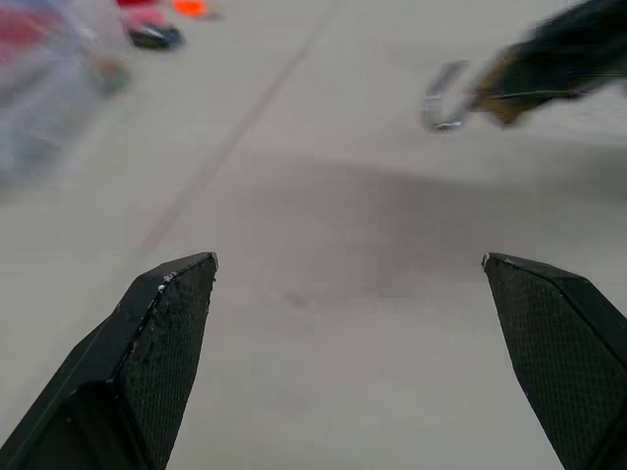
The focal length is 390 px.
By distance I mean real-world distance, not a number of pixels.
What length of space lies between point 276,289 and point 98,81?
0.688 ft

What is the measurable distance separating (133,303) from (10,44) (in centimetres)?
27.2

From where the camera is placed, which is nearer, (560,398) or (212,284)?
(560,398)

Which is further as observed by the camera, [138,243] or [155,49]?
[155,49]

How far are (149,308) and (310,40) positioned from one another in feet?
1.22

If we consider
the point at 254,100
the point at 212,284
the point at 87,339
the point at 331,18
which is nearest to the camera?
the point at 87,339

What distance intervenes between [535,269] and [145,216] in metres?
0.21

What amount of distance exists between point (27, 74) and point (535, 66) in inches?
10.83

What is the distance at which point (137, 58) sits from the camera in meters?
0.35

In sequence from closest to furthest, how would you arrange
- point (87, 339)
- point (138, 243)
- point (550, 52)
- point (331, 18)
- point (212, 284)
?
point (87, 339) < point (212, 284) < point (550, 52) < point (138, 243) < point (331, 18)

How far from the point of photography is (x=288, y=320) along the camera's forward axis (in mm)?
164

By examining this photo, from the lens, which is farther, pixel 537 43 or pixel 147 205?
pixel 147 205

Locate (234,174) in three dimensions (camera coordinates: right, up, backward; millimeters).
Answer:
(-50, 38, -249)

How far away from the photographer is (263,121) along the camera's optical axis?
0.29 meters

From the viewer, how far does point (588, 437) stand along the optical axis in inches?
2.49

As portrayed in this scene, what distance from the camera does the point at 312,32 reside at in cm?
39.1

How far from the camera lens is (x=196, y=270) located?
3.47 inches

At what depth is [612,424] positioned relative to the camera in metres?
0.06

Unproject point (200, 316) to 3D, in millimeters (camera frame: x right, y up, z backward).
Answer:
(-26, -19, -89)

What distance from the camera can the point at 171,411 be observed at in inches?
2.79

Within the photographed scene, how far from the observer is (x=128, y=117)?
0.29 meters

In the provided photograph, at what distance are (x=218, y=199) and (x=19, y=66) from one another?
0.488ft

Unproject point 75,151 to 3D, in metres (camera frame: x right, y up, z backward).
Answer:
(-0.157, 0.055, -0.254)
